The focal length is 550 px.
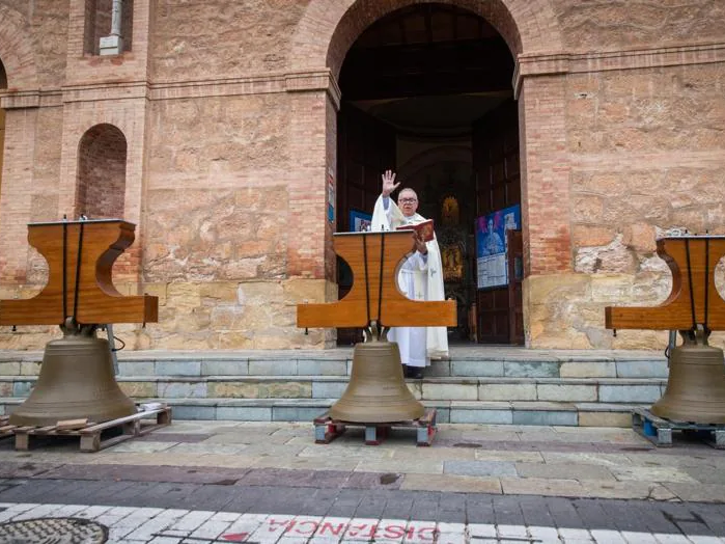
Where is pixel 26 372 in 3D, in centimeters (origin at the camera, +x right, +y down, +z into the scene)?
(-412, 123, 675)

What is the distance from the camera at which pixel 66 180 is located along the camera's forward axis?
29.5 ft

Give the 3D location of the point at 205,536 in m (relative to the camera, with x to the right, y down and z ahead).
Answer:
(-0.76, 1.28, 2.66)

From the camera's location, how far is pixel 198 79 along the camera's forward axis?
902cm

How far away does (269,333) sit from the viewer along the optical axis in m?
8.38

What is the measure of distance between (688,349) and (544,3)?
19.5ft

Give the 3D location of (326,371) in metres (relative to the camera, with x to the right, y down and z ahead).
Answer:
(-0.42, 1.14, 6.33)

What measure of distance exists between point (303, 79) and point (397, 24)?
3411mm

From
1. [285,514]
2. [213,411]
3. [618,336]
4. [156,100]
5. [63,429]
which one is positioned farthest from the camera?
[156,100]

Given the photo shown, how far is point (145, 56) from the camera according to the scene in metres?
9.03

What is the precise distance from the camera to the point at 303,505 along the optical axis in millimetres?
3091

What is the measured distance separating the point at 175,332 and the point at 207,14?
5287 millimetres

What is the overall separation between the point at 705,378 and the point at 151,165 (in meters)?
8.14

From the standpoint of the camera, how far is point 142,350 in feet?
27.6

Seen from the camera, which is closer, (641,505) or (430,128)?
(641,505)

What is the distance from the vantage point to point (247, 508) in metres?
3.05

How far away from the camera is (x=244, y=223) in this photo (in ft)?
28.6

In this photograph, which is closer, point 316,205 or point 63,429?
point 63,429

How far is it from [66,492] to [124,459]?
30.8 inches

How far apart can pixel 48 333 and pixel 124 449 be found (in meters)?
5.21

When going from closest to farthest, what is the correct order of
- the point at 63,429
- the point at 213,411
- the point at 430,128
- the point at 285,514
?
the point at 285,514, the point at 63,429, the point at 213,411, the point at 430,128

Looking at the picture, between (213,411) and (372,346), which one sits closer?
(372,346)

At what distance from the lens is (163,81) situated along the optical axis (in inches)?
358
